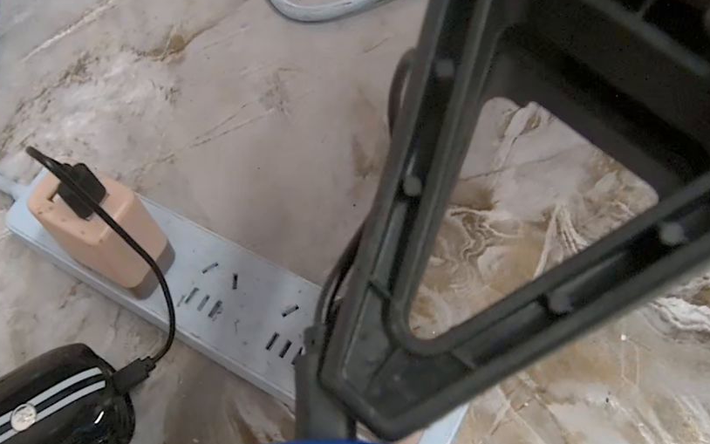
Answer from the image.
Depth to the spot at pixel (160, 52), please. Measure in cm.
36.3
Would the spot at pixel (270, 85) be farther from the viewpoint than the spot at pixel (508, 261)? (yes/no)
yes
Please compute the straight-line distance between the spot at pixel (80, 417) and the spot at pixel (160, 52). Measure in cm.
21.8
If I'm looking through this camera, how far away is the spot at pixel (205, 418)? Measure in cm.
24.4
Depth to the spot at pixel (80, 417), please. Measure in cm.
21.8
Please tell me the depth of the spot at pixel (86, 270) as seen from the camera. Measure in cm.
26.5
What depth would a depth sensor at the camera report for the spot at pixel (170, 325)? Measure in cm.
23.4
